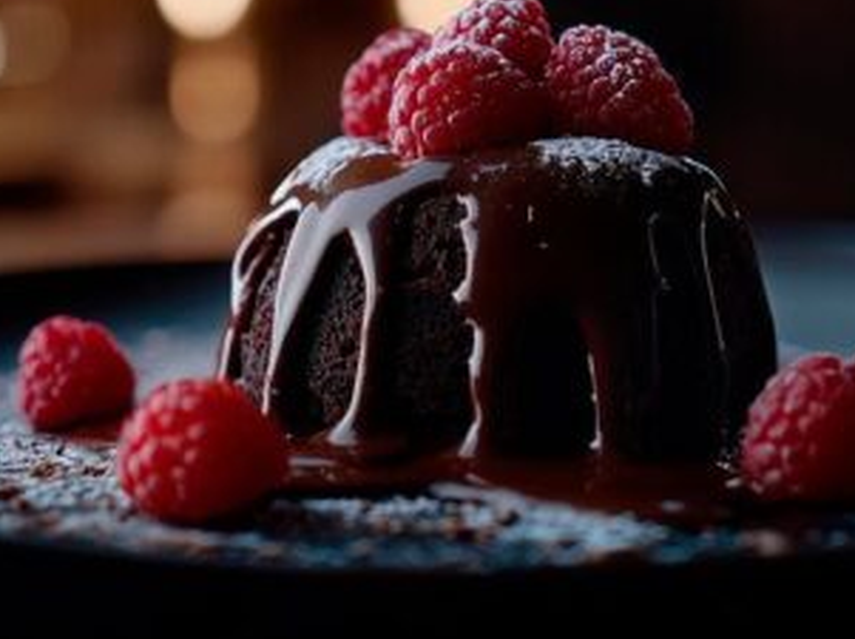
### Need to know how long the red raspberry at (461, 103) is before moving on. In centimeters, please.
2.1 cm.

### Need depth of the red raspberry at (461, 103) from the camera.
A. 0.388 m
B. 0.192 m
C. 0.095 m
A

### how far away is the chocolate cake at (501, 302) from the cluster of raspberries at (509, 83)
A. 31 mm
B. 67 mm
A

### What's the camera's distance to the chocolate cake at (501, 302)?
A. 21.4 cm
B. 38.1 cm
B

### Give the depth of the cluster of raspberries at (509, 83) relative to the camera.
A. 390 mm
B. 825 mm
A

